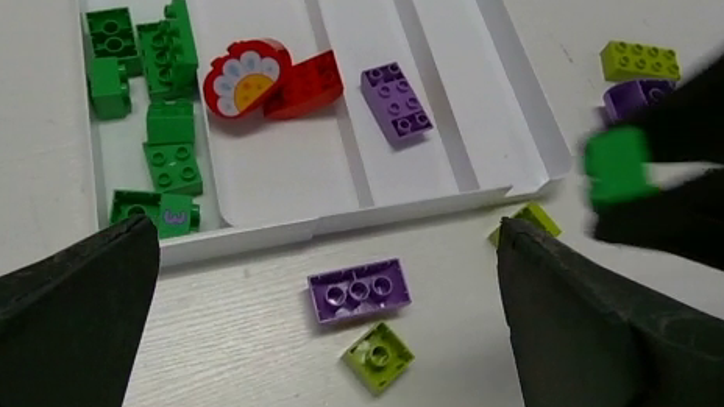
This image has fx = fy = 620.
Distance from the jaw tips to the tray at [523, 86] along the approach axis? In cm, please. Reply in plain English.
Answer:
Approx. 29 cm.
Which way to the tray at [523, 86] from the tool tip, left or right? Reply in plain English.
Answer:
I'm going with right.
